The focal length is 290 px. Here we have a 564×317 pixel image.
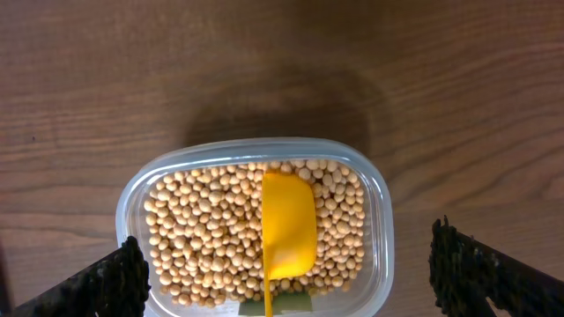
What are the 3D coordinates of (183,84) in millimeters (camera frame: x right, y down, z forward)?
(-75, -57, 225)

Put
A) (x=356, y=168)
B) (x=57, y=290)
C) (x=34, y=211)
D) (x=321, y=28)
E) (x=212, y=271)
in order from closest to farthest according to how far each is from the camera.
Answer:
(x=57, y=290)
(x=356, y=168)
(x=212, y=271)
(x=321, y=28)
(x=34, y=211)

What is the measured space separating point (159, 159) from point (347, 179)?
0.369ft

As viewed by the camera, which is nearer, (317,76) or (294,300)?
(294,300)

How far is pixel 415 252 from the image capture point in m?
0.24

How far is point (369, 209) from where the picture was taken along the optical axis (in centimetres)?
17.3

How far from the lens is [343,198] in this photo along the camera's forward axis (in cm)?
17.8

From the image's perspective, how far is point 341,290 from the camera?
0.616 feet

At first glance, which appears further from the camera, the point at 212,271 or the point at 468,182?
the point at 468,182

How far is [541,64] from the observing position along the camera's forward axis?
0.22 m

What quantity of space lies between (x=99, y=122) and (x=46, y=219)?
99mm

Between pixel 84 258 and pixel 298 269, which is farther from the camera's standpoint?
pixel 84 258

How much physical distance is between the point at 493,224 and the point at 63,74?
37.3cm

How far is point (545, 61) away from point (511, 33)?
35mm

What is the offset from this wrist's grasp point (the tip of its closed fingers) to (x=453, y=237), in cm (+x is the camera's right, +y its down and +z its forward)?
(5.2, -1.1, -1.1)

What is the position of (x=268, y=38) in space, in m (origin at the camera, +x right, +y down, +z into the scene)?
(-0.008, -0.091, 0.220)

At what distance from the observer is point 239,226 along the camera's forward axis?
18.2 centimetres

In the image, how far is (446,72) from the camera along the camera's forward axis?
0.22 meters

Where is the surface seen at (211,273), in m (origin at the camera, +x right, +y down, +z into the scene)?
(-0.044, 0.076, 0.186)

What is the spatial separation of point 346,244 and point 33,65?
275mm

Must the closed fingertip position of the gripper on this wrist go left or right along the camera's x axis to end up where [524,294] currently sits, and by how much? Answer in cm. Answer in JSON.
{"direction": "right", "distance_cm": 5.2}

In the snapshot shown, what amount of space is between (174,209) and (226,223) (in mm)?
33

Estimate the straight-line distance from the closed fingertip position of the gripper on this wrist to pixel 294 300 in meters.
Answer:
0.11

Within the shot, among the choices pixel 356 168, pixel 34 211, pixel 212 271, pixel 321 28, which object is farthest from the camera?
pixel 34 211

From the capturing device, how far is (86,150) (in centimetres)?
23.4

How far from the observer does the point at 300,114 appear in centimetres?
22.7

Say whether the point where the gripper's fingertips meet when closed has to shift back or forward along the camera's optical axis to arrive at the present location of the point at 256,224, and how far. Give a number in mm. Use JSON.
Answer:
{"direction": "forward", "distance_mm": 88}
